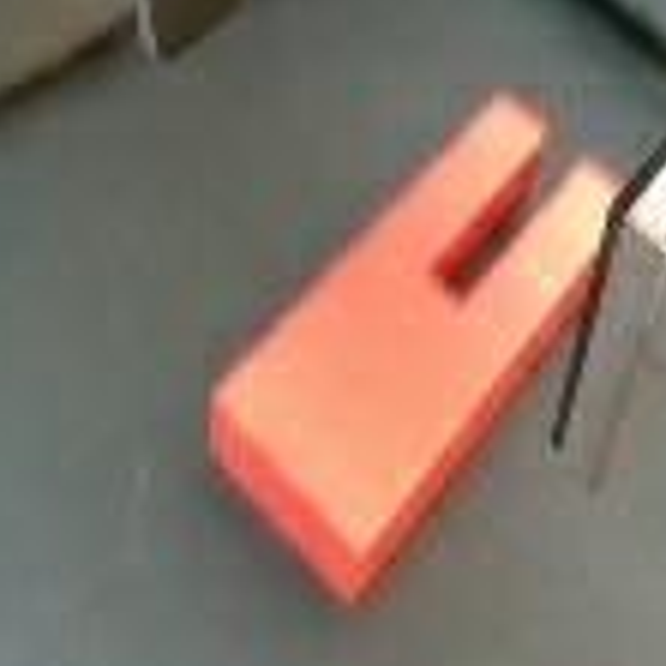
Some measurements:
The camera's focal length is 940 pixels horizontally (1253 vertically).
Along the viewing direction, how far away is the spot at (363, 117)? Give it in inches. 9.9 in.
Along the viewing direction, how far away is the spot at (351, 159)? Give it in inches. 9.6 in.
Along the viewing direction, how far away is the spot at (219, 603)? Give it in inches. 7.1 in.
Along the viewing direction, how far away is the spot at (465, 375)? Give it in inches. 7.6 in.
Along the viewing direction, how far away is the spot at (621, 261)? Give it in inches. 4.5 in.
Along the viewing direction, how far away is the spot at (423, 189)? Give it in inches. 8.6 in.
